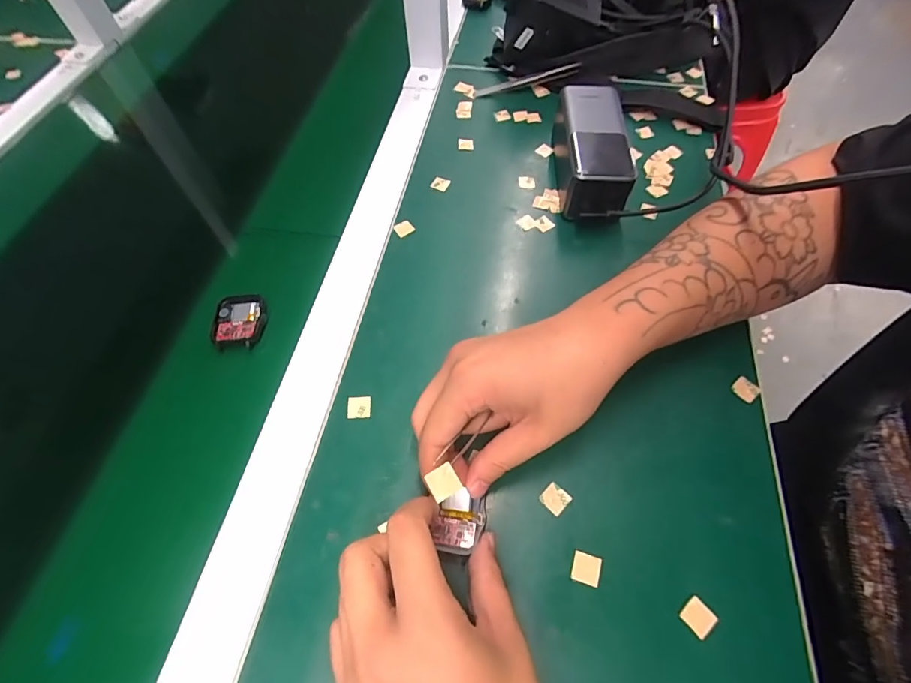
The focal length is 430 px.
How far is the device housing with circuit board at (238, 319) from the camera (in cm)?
34.0
